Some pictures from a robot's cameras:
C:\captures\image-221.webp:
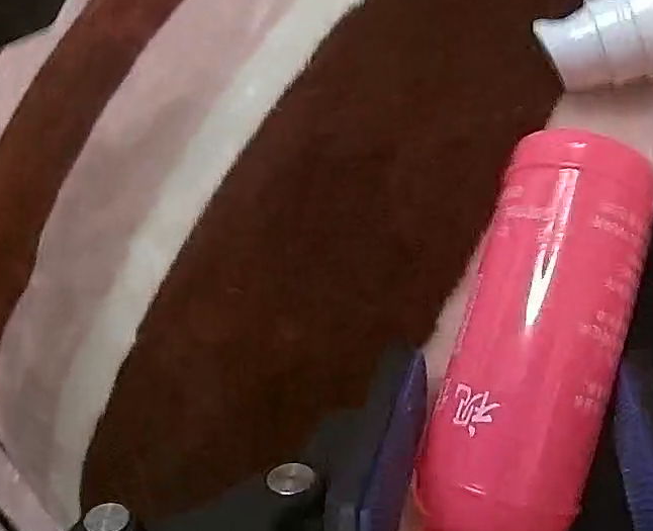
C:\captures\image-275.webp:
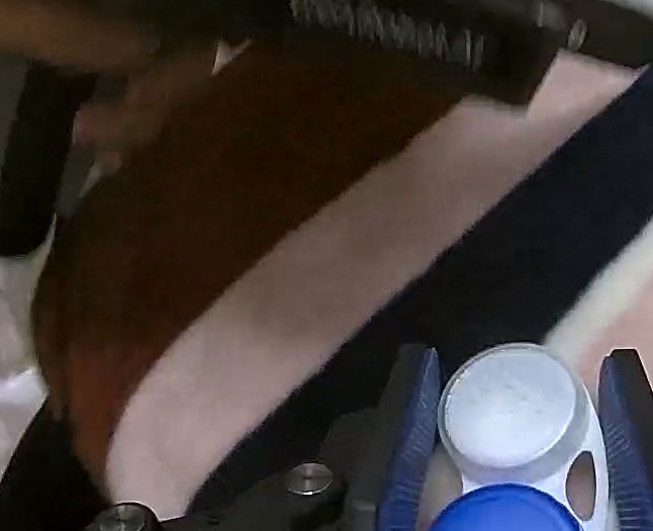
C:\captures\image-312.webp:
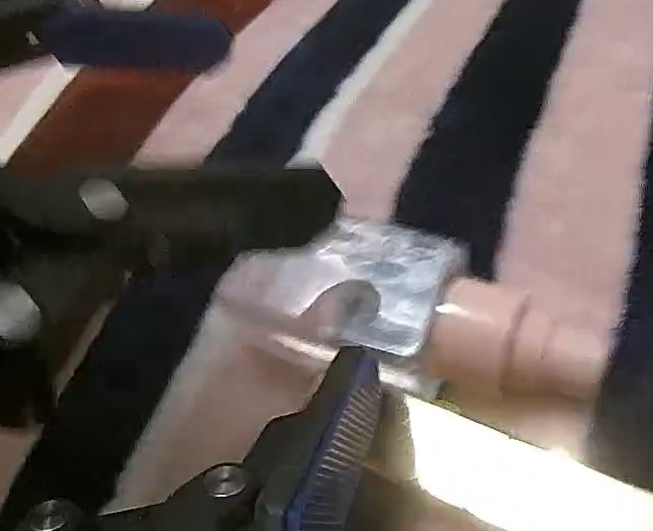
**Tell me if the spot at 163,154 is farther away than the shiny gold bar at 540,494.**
yep

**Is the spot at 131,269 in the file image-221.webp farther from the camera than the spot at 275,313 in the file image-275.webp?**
yep

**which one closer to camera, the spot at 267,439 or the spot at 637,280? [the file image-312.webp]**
spot at 267,439

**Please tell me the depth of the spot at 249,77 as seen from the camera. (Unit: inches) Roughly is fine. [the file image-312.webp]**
9

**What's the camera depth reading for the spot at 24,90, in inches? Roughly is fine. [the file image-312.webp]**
11

